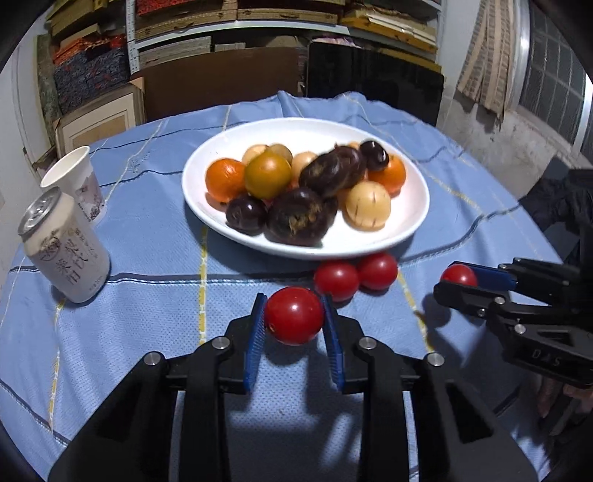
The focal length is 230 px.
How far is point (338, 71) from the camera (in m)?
2.293
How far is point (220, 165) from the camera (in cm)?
18.2
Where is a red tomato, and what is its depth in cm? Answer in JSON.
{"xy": [294, 316], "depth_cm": 9.9}
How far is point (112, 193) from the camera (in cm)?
23.2
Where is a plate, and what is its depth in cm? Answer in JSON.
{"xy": [415, 207], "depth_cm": 19.4}
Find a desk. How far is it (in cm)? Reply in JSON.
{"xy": [156, 237], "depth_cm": 18.6}
